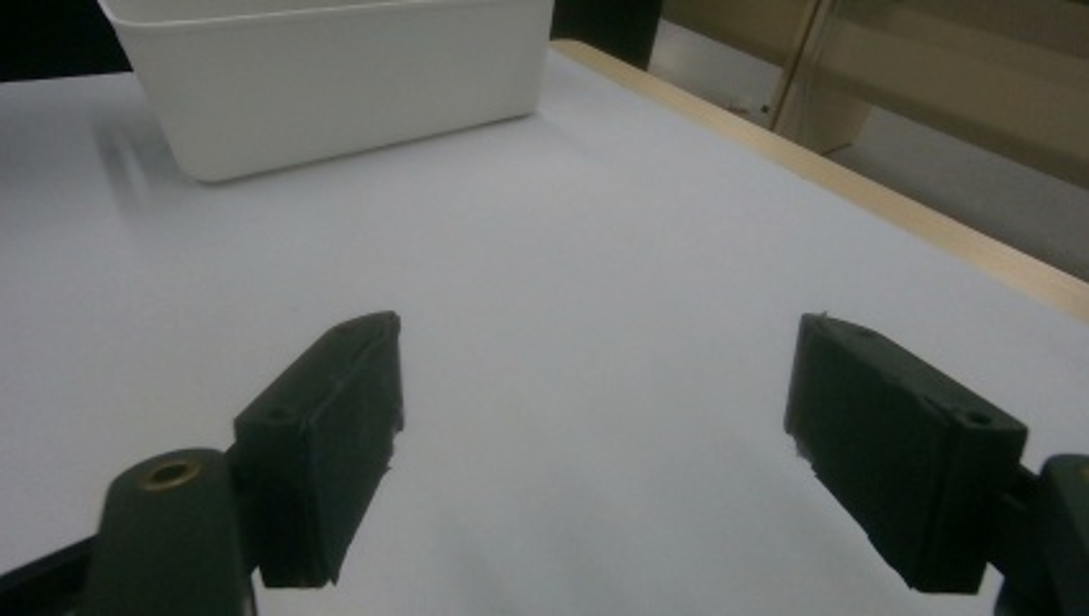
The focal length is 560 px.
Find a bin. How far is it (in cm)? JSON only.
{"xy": [335, 78], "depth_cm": 34.0}
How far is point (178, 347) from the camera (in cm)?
24.6
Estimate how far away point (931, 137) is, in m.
2.163
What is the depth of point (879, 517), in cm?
7.8
